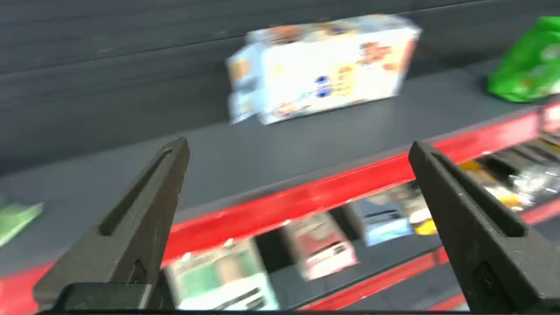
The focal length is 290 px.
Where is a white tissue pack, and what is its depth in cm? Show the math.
Location: (324, 65)
Endpoints: (318, 22), (329, 109)
Apparent span = √((329 − 318)² + (109 − 22)²) = 88 px
True span ≈ 10.9 cm
Distance from the camera = focal length × true span ÷ apparent span = 290 × 10.9 ÷ 88 = 35.9 cm
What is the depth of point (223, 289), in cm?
55.4
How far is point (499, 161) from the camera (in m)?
0.79
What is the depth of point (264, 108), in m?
0.37
